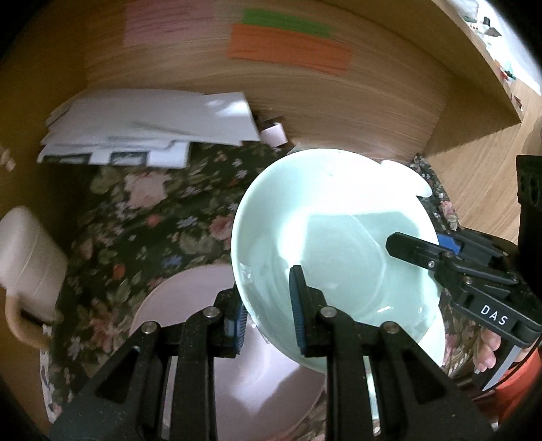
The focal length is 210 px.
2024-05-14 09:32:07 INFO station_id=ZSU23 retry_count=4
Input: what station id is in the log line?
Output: ZSU23
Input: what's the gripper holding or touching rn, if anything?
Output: a pale mint bowl
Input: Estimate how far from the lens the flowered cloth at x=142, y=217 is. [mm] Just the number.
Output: 249
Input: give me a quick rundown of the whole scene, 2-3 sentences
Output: A dark floral cloth covers a surface with wood panels around it, and a pale pink dish and a mug sit on it. A pale mint bowl is tilted up in front of the camera among black gripper parts. There's a stack of white papers at the back and part of a person's hand at the right edge.
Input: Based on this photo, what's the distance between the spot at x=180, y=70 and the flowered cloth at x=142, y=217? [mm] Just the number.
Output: 234
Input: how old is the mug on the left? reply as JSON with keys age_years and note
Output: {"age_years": null, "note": "can't tell the mug's age from a photo"}
